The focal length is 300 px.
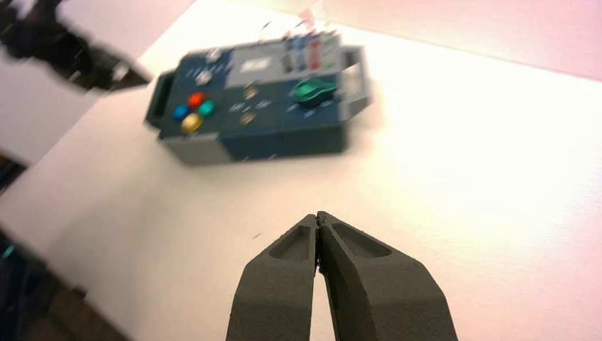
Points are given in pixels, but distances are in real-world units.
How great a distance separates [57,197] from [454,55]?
843 mm

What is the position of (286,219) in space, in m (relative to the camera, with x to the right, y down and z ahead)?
(-0.021, 0.081, 0.488)

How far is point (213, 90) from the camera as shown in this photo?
538 millimetres

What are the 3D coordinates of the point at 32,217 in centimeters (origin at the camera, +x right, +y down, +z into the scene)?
(-52.1, 9.4, 58.4)

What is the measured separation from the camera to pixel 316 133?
46.9 cm

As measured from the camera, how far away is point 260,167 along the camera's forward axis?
54.6 centimetres

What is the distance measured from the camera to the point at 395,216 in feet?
1.508

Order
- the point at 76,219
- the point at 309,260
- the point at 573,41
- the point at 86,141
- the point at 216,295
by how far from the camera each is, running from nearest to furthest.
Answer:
the point at 309,260 → the point at 216,295 → the point at 573,41 → the point at 76,219 → the point at 86,141

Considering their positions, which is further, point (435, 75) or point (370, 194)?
point (435, 75)

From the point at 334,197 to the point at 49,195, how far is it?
571 millimetres

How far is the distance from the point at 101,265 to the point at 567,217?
721mm

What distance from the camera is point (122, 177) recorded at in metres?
0.591

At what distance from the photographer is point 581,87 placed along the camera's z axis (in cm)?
51.4

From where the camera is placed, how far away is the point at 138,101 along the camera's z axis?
0.690 metres

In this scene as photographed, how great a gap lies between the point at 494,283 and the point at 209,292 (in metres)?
0.398

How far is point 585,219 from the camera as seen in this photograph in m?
0.414

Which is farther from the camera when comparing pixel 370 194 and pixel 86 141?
pixel 86 141
